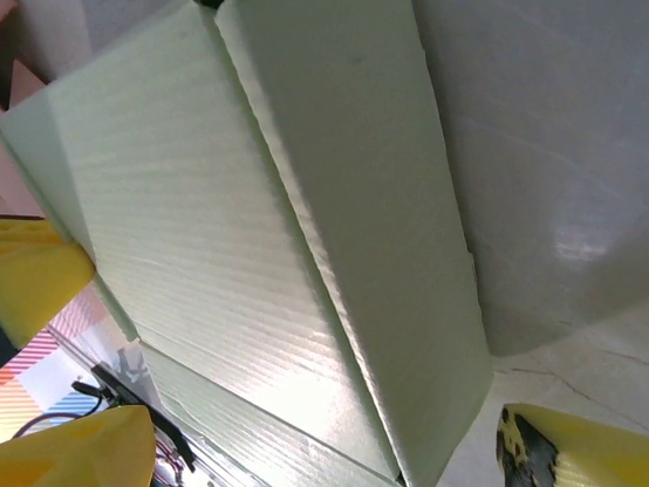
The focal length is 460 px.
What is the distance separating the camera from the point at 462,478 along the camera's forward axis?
16.2cm

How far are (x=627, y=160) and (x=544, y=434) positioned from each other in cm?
4.8

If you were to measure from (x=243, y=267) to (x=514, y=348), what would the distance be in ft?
0.232

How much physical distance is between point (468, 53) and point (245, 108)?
44 millimetres

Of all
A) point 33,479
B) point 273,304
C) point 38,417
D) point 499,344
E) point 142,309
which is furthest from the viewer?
point 38,417

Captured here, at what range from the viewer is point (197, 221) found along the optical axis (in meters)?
0.098

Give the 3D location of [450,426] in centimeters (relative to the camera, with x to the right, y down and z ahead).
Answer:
(2.9, 4.2, 10.5)

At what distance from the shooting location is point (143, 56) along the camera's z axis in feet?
0.257

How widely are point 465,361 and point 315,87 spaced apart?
0.073 metres

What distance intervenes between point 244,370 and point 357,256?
0.213 ft

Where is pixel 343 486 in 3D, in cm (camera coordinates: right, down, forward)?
(0.5, 6.7, 12.4)

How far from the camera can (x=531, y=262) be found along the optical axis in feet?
0.326

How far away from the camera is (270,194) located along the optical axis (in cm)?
7.5

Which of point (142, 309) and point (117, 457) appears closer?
point (117, 457)

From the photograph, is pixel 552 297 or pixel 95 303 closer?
pixel 552 297

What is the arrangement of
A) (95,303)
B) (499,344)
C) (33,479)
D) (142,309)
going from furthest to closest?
(95,303), (142,309), (499,344), (33,479)

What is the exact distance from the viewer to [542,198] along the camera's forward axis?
0.090 meters

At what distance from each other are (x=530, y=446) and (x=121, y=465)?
72mm

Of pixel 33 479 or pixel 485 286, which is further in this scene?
pixel 485 286

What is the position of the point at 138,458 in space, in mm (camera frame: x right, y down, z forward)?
(-36, 41, 86)

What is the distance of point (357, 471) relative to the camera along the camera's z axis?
4.39 inches

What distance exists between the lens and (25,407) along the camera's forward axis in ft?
2.429

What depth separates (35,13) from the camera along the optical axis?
18.8 cm
